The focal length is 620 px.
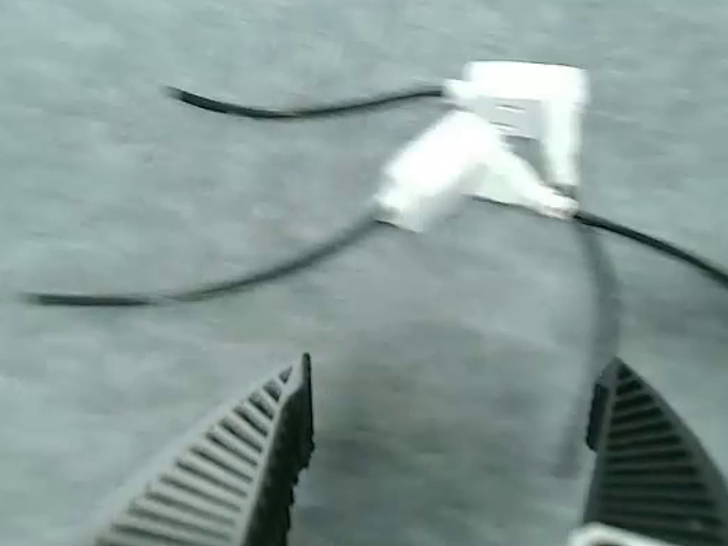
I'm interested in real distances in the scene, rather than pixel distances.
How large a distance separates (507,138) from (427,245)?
0.08 metres

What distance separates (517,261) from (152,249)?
0.14 meters

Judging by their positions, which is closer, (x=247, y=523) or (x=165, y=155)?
(x=247, y=523)

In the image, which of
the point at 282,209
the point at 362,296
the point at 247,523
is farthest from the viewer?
the point at 282,209

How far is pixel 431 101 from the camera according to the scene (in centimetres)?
30.3

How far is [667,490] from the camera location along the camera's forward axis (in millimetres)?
86

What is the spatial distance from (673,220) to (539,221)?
61 millimetres

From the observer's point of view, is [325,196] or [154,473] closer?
[154,473]

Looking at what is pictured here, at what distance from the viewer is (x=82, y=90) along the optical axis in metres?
0.28

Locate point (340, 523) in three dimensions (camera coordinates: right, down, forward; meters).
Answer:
(-0.007, 0.071, 0.180)

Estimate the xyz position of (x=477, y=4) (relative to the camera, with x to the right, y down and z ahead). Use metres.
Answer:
(0.066, -0.157, 0.363)

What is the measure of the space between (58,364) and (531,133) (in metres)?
0.21

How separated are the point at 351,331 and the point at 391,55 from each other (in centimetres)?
17.1

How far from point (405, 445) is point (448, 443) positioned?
0.045 ft

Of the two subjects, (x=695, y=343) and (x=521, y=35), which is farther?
(x=521, y=35)

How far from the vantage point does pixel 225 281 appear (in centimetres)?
22.6

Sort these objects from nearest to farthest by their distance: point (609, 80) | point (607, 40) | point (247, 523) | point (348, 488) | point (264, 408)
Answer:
point (247, 523) < point (264, 408) < point (348, 488) < point (609, 80) < point (607, 40)

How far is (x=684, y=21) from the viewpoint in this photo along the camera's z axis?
1.227 ft

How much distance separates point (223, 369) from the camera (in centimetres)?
20.4

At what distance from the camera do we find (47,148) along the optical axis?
25.9cm

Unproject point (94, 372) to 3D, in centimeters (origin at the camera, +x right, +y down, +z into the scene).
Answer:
(-8.5, 3.1, 19.9)

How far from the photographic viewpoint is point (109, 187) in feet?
0.82

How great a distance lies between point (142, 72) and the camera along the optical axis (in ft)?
0.97
